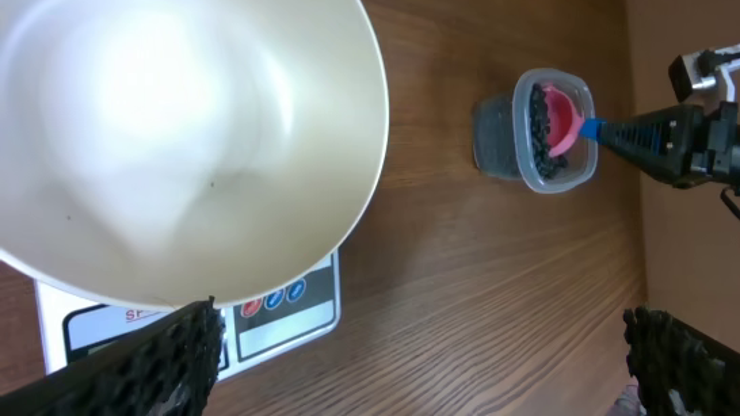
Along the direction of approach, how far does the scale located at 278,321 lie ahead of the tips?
The scale located at 278,321: 12.8 cm.
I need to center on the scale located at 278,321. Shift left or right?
Left, as far as I can tell.
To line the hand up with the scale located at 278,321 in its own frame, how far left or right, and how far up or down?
It's 9.4 cm to the left and 12.6 cm down.
